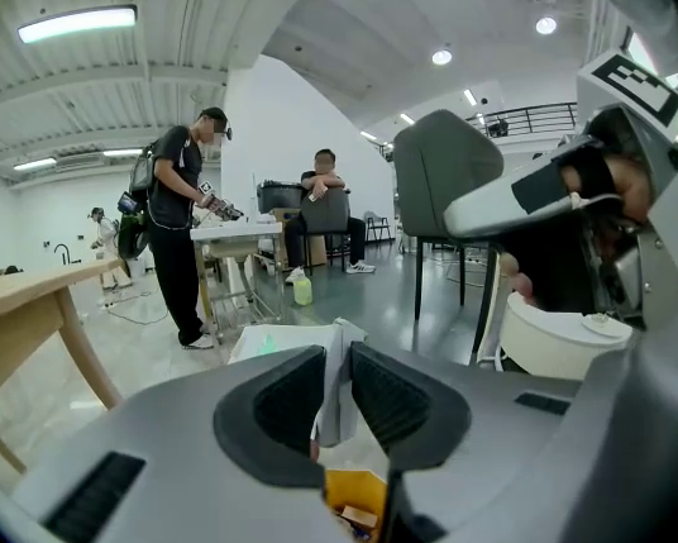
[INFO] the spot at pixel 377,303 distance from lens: 1.14 m
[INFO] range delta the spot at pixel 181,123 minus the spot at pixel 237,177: 0.61 m
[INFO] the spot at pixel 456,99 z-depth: 4.67 m
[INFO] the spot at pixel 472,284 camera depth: 1.30 m
